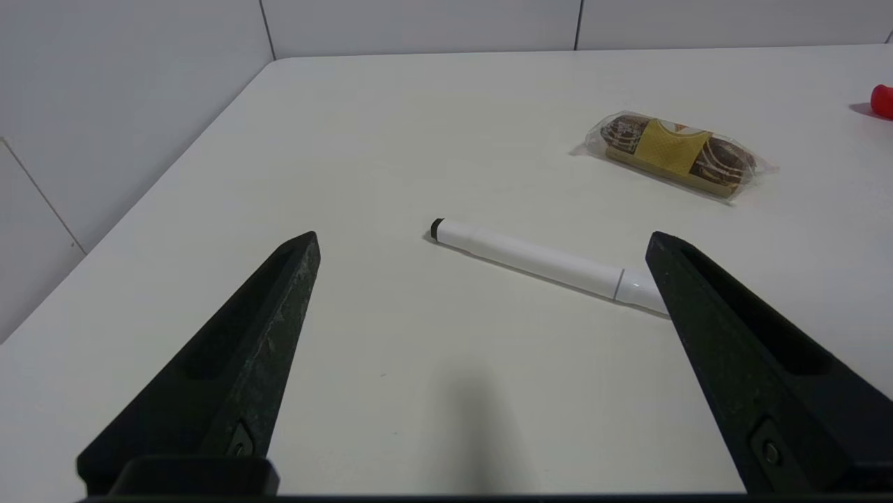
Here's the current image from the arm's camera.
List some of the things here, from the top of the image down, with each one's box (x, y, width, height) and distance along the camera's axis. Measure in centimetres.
wrapped chocolate snack cake: [583, 112, 185, 87], 30.4 cm
white marker pen: [430, 219, 237, 95], 23.3 cm

